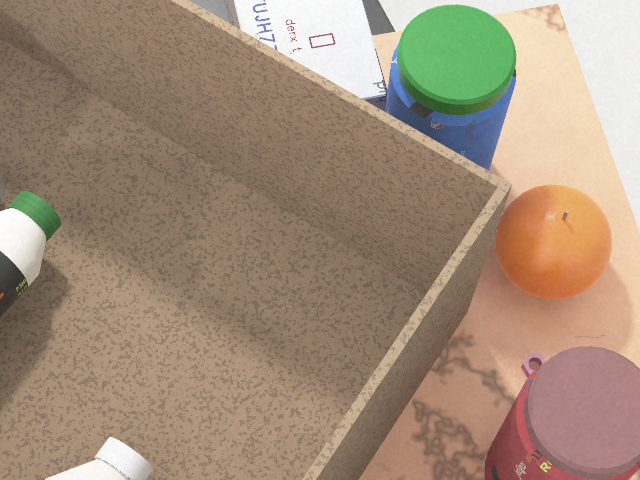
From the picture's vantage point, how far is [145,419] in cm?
72.8

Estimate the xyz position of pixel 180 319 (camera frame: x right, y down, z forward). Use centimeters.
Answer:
(-8.4, 4.8, 75.5)

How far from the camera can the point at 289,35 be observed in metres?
0.764

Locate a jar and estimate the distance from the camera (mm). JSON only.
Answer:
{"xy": [454, 79], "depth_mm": 674}

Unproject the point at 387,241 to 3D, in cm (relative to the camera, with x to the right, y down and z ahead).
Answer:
(4.0, 0.1, 73.6)

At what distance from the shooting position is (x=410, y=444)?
72.8 centimetres

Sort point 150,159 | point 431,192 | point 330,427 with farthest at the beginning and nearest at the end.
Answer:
point 150,159, point 330,427, point 431,192

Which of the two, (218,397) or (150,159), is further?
(150,159)

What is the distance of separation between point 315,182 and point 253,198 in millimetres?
74

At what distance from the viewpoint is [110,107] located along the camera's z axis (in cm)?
81.5

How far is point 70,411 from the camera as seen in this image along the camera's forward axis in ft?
2.393

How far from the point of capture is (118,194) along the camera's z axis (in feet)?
2.588

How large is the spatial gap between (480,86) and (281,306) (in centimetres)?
18.6

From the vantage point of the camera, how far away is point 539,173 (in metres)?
0.805

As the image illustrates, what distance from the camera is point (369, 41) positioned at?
76.4cm

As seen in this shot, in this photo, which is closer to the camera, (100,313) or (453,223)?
(453,223)

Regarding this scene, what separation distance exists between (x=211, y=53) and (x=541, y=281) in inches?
9.08

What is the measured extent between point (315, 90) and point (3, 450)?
278mm
